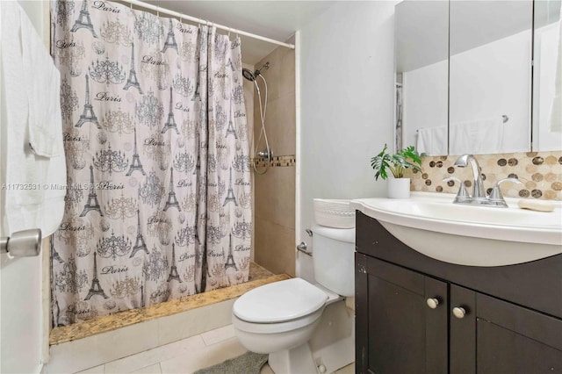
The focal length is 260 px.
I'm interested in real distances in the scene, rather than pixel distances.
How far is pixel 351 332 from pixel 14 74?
1.73 meters

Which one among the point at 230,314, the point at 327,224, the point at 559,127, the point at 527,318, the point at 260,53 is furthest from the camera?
the point at 260,53

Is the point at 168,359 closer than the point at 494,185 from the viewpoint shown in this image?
No

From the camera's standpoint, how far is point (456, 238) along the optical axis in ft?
2.00

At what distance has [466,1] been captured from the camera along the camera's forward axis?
105 cm

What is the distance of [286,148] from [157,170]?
0.97 meters

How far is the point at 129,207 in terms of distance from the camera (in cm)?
155

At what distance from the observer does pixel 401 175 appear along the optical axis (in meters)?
1.23

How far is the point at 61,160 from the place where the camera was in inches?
44.1

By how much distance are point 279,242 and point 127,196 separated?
47.2 inches

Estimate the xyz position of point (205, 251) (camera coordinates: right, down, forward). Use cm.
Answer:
(-54, 46, 188)

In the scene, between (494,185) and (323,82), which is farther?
(323,82)

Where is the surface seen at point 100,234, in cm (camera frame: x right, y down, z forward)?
(-103, 27, 150)

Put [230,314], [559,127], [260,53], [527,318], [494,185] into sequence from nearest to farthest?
[527,318] → [559,127] → [494,185] → [230,314] → [260,53]

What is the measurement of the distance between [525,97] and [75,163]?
6.70 feet

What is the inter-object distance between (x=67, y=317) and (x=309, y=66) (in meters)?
2.15

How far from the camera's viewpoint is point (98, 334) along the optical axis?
1362 millimetres

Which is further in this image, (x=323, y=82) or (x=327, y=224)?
(x=323, y=82)

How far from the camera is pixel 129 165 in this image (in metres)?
1.55

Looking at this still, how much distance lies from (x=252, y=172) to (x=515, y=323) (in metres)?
2.30

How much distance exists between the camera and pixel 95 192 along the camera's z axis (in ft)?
4.87

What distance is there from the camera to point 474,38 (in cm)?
103

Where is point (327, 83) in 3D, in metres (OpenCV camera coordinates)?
(0.31, -0.67, 1.71)
